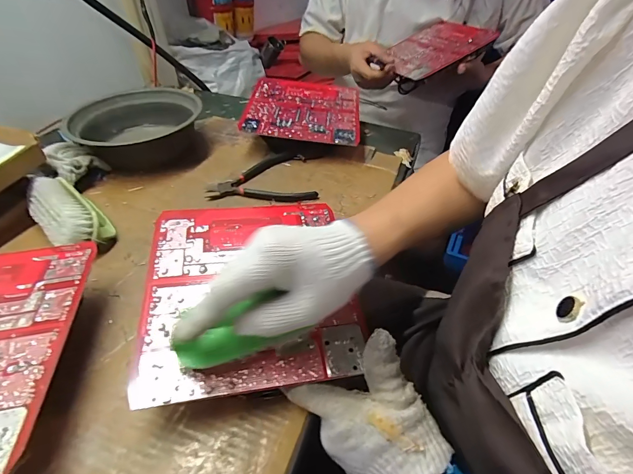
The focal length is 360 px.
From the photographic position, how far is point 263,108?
1.908ft

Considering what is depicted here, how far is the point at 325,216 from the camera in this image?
399mm

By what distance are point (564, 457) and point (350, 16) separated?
2.927ft

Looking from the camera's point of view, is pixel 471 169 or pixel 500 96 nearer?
pixel 500 96

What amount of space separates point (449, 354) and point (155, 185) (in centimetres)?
43.6

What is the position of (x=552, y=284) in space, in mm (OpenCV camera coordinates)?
(139, 28, 205)

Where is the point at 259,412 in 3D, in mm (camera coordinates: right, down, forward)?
(-45, 140, 288)

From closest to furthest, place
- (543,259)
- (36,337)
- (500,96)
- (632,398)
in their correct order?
1. (632,398)
2. (543,259)
3. (500,96)
4. (36,337)

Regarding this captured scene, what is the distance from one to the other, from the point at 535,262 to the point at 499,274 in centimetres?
2.2

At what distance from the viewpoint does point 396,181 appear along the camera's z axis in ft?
1.699

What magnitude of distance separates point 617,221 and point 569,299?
0.155ft

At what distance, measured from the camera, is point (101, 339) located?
33.2cm

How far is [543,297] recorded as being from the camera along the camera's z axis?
0.679 feet

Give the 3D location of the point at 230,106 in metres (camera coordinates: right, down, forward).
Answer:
(-0.167, -0.254, 0.696)

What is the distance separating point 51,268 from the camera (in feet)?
1.082

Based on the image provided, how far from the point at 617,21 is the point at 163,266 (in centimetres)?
36.8

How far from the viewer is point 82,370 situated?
308 millimetres

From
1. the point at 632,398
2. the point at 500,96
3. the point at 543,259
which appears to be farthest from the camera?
the point at 500,96

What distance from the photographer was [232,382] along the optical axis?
270mm

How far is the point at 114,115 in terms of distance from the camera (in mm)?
589

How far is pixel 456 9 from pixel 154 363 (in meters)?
0.849

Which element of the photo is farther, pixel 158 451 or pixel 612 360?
pixel 158 451

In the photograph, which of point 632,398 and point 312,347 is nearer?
point 632,398
